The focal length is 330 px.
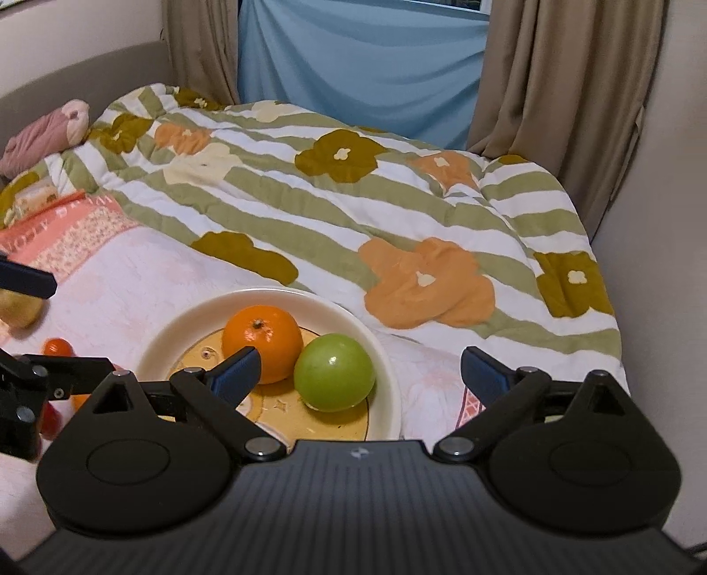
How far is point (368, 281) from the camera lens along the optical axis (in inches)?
23.52

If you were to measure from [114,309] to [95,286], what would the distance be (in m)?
0.054

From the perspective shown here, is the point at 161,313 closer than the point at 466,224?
Yes

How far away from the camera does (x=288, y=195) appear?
2.513 ft

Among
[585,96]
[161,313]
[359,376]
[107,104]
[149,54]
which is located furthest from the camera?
[149,54]

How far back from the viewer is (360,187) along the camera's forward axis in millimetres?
778

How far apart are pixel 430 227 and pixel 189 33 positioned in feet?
4.919

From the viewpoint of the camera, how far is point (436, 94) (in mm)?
1196

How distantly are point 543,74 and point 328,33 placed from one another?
911mm

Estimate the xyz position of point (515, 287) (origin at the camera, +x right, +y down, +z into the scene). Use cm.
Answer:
(30.9, 2.8, 60.0)

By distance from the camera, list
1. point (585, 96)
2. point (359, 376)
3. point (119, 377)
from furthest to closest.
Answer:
point (585, 96), point (359, 376), point (119, 377)

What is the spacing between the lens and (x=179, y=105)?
1146mm

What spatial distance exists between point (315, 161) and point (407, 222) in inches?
13.65

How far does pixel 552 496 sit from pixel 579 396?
0.132ft

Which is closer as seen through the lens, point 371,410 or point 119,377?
point 119,377

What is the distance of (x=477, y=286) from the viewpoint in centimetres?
59.5

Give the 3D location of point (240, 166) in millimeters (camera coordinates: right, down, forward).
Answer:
(-325, -296, 835)

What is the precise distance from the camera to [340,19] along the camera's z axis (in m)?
1.101

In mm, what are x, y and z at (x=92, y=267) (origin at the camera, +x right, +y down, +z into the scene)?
(-324, -7, 306)

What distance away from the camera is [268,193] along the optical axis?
2.519ft

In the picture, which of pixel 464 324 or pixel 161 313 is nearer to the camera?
pixel 161 313

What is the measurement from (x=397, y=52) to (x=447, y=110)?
0.327 meters

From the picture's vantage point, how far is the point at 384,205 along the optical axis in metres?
0.740
